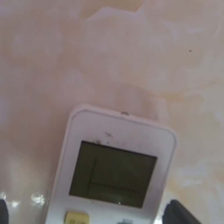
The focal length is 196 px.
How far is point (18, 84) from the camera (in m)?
0.098
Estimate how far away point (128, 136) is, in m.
0.090
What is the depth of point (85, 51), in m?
0.098
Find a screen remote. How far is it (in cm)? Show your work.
Location: (116, 167)
Edge pixels: (53, 187), (156, 212)
Size in pixels = √((156 - 53)² + (212 - 187)²) = 106 px
Real size ≈ 5.4 cm
Distance from the camera = focal length × real size / size in pixels = 196 × 5.4 / 106 = 10.0 cm
